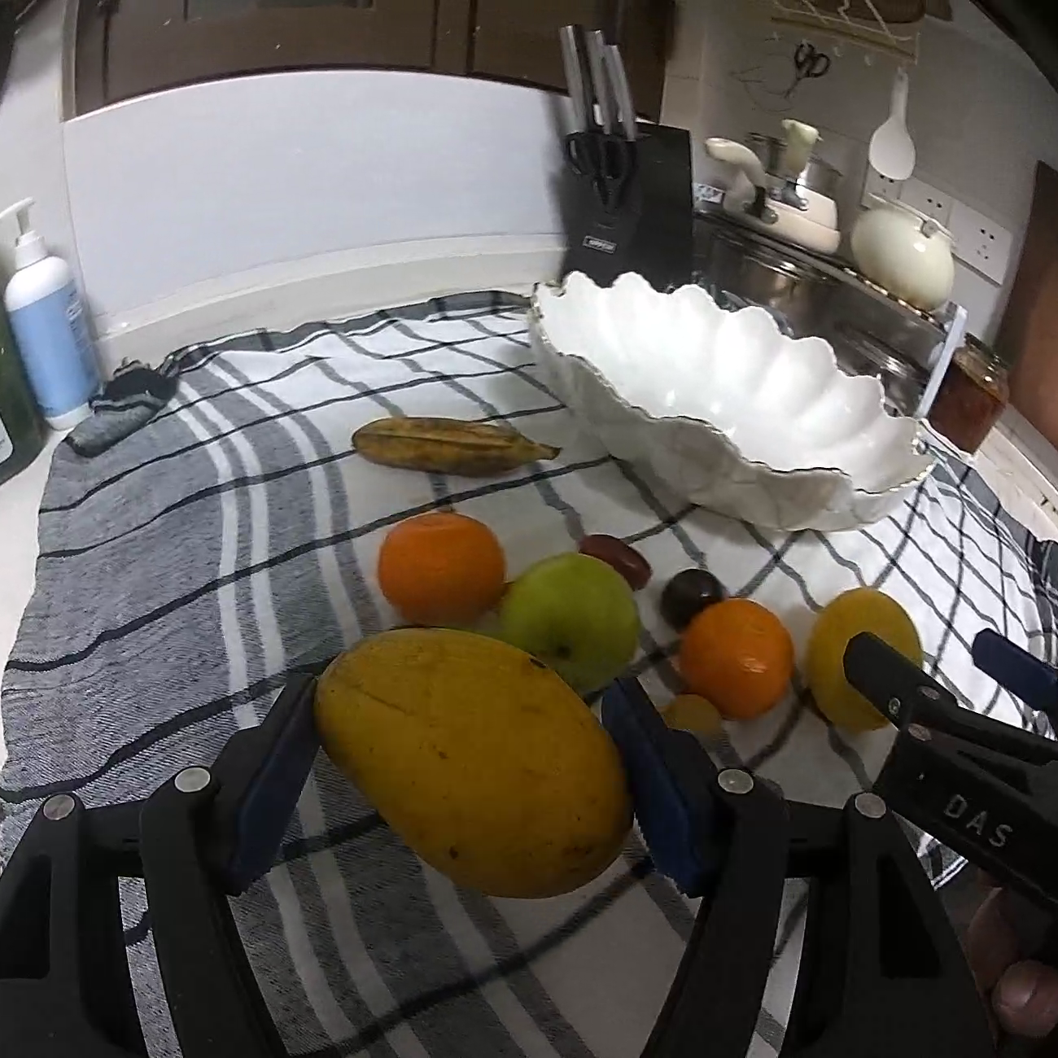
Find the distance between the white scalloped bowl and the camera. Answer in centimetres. 33.9 cm
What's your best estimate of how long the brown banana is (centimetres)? 10.5 cm
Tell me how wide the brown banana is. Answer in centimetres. 2.8 cm
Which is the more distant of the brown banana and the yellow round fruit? the brown banana
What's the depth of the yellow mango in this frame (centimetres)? 8.5 cm
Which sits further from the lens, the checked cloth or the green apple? the checked cloth
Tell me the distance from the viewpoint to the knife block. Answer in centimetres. 41.4 cm
